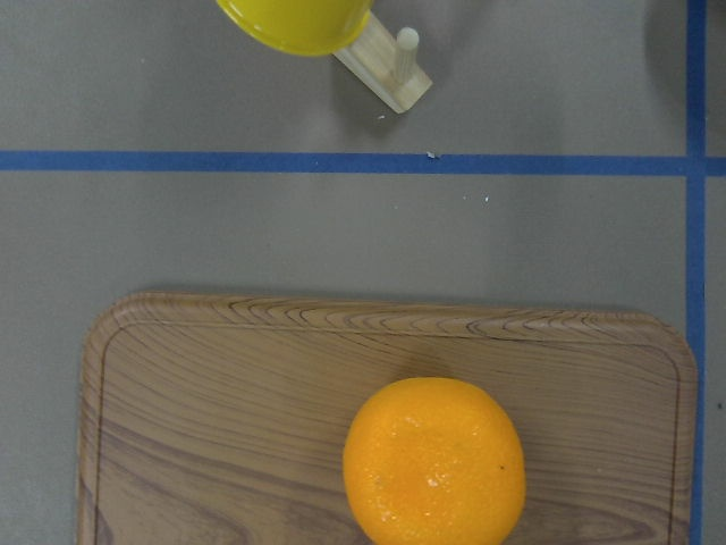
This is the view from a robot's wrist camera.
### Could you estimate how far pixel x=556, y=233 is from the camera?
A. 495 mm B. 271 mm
B

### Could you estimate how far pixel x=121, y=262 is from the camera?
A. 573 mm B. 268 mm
B

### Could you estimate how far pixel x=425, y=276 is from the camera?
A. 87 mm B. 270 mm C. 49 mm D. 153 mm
B

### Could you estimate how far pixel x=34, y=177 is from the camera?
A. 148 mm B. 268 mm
B

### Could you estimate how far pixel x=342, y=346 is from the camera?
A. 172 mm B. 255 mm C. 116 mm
B

